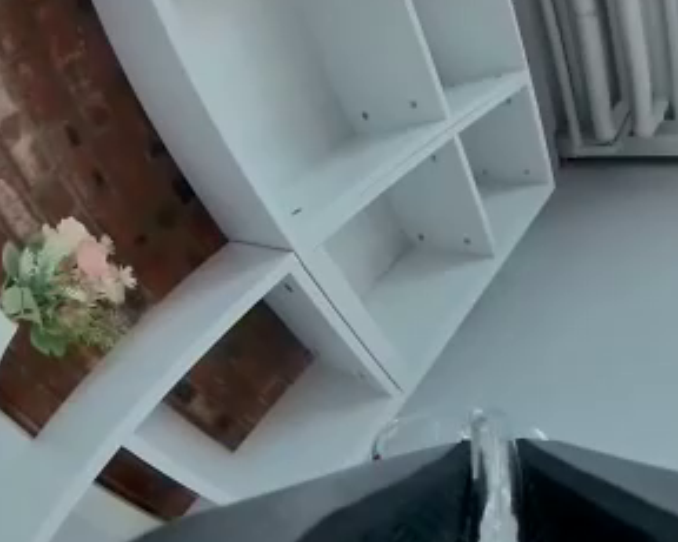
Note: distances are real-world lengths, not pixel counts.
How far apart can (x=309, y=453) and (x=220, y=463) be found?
140 millimetres

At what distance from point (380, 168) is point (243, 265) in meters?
0.215

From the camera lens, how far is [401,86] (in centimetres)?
55.7

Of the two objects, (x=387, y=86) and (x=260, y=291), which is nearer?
(x=260, y=291)

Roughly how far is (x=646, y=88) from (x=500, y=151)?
707mm

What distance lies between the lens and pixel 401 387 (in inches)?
21.37

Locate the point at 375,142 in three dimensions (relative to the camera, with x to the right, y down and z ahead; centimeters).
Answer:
(5.3, -21.7, 59.4)

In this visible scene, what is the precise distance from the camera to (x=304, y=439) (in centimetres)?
57.4

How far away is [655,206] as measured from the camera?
3.046ft

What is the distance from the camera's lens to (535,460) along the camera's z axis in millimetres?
80

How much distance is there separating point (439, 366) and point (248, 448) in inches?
22.37

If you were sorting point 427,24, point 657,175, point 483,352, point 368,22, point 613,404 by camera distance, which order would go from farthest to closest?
point 657,175 → point 483,352 → point 427,24 → point 613,404 → point 368,22

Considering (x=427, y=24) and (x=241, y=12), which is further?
(x=427, y=24)

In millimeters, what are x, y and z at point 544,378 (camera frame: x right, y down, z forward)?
(488, 276, 752)

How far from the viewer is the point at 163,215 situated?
2.056 ft

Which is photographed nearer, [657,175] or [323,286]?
[323,286]

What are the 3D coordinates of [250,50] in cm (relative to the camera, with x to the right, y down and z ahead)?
(-17.2, -36.7, 58.8)

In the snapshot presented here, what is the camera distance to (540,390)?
2.422 ft

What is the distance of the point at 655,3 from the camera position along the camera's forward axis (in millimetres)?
850

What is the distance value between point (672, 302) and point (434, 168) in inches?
29.25

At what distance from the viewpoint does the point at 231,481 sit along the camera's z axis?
0.490 metres

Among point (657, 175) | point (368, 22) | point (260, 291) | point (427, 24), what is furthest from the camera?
point (657, 175)

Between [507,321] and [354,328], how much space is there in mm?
669
